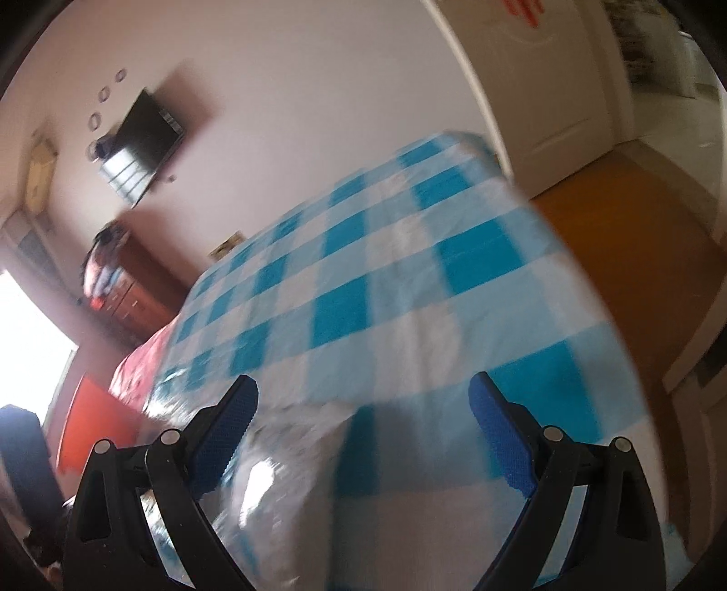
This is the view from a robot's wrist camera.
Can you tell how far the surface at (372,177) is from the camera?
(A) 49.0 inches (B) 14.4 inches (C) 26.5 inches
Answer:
(B)
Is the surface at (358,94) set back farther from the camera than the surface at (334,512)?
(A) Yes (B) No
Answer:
(A)
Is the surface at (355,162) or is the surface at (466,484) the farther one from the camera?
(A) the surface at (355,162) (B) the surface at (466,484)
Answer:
(A)
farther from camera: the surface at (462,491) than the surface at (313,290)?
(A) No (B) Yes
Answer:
(A)
